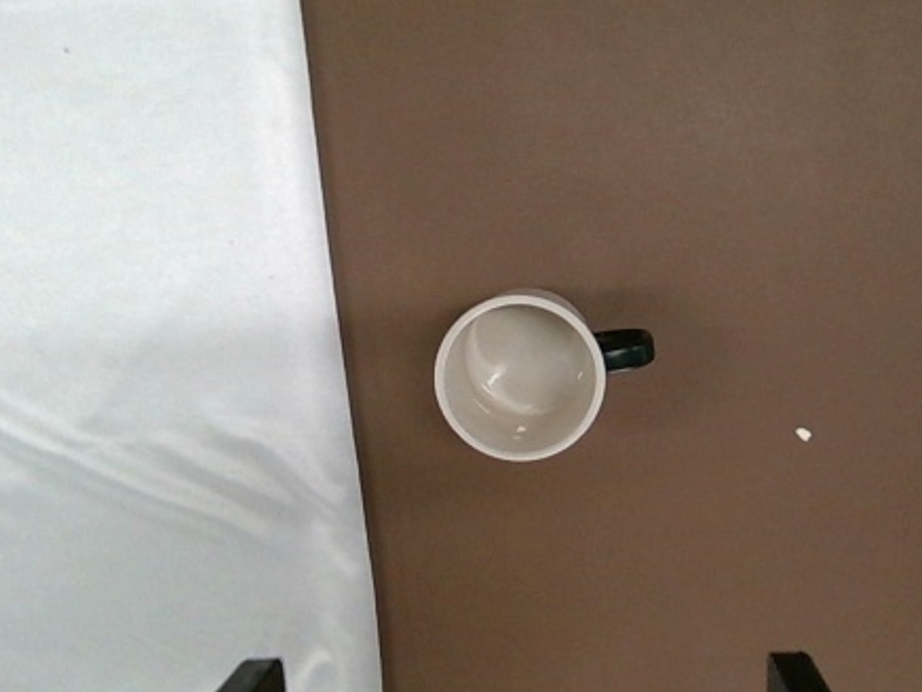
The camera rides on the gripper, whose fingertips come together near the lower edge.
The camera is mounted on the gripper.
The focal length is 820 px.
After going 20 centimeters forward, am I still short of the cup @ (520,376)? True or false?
True.
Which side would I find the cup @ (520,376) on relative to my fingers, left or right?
Left.
